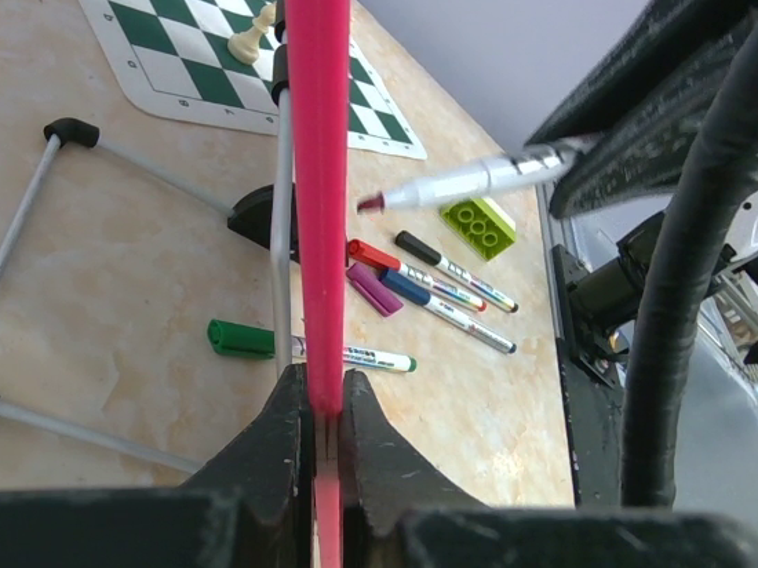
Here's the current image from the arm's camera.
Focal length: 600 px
Prompt: gap between jaw tips and the marker near (407, 240)? No need to be exact.
Response: 31 cm

Prompt: Could you estimate how far the board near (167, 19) is from the camera? No need to be exact.
Response: 40 cm

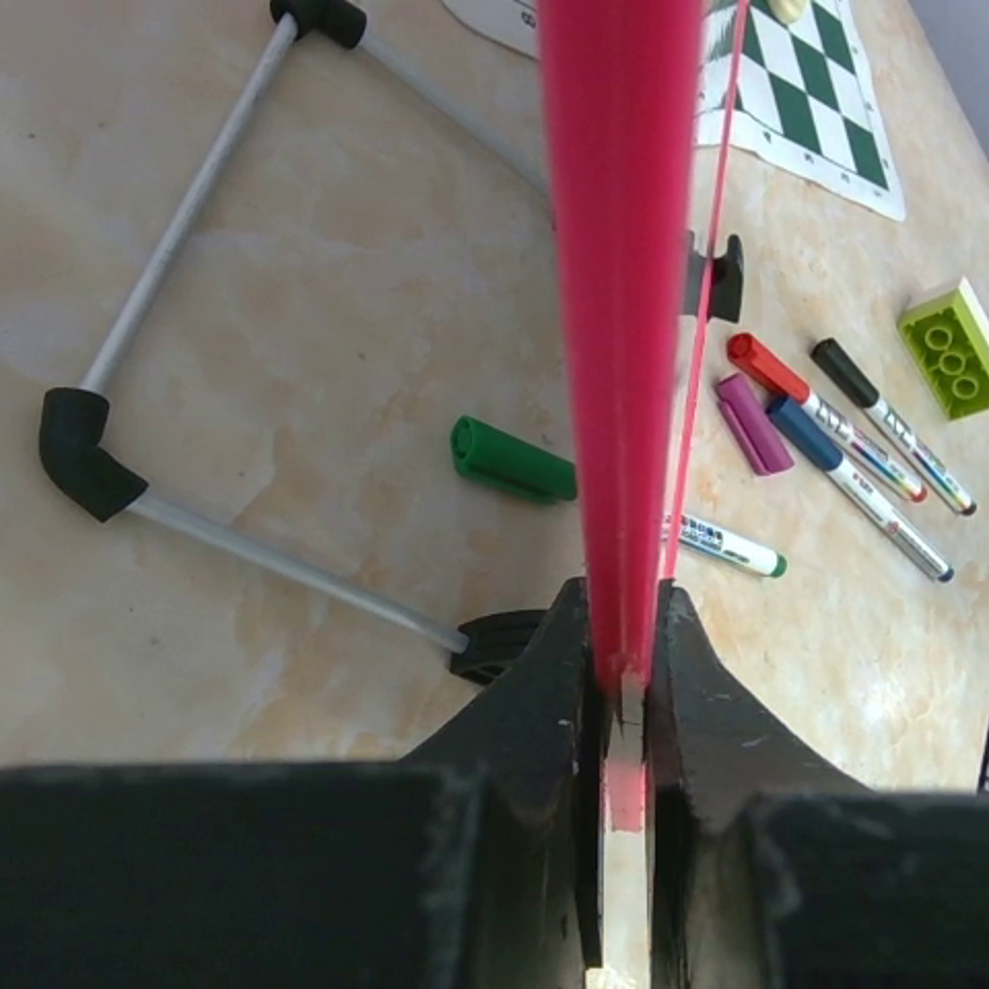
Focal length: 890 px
Prompt: gap between jaw tips and the blue-capped marker near (792, 421)? No need to be exact.
Response: 22 cm

